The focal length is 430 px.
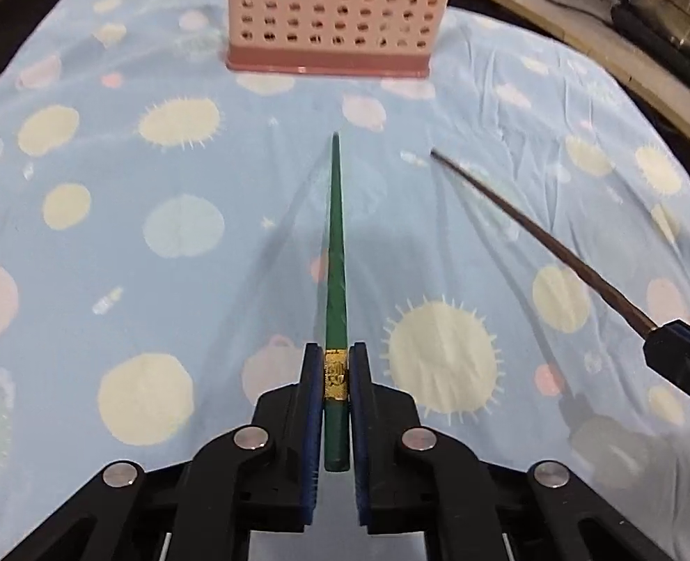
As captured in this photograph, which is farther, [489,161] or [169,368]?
[489,161]

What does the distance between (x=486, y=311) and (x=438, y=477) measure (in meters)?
0.181

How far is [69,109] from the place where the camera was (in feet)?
0.872

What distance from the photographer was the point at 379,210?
0.856 feet

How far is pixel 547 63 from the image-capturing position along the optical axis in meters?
0.412

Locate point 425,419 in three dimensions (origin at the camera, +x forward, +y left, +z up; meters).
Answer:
(0.194, -0.038, -0.067)

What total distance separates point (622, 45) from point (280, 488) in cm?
78.3

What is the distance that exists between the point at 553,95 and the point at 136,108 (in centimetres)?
39.5

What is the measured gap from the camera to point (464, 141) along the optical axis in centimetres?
31.4

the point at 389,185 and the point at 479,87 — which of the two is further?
the point at 479,87

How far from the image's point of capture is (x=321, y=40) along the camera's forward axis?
31.3cm

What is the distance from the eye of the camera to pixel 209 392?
0.606ft

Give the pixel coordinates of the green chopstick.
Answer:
[337, 237]

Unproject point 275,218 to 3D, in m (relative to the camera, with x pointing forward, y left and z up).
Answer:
(0.246, 0.041, 0.036)

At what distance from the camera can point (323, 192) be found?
0.262 m

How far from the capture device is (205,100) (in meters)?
0.295

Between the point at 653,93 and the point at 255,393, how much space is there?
61.3cm

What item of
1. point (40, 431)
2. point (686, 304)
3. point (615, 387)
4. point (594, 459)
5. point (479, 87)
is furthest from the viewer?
point (479, 87)
